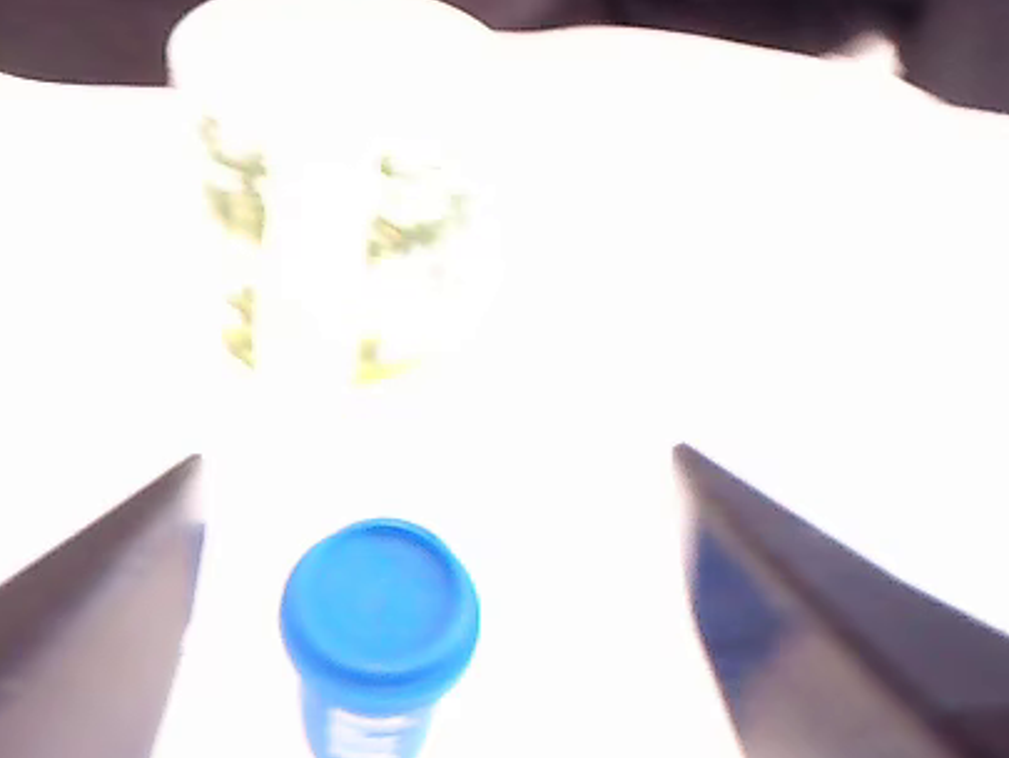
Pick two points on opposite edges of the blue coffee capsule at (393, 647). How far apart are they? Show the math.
Physical size ~ 2.7 cm
Endpoints: (298, 671), (479, 626)
Size in the image = sqrt((479 - 298)**2 + (671 - 626)**2) = 187 px
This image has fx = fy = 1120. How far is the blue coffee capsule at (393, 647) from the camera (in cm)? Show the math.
Distance from the camera = focal length * physical size / size in the image = 1120 * 2.7 / 187 = 16.2 cm
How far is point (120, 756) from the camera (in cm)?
10.3
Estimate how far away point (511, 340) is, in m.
0.306
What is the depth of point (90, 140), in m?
0.383
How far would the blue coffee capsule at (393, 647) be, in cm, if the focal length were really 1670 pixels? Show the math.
Distance from the camera = focal length * physical size / size in the image = 1670 * 2.7 / 187 = 24.1 cm
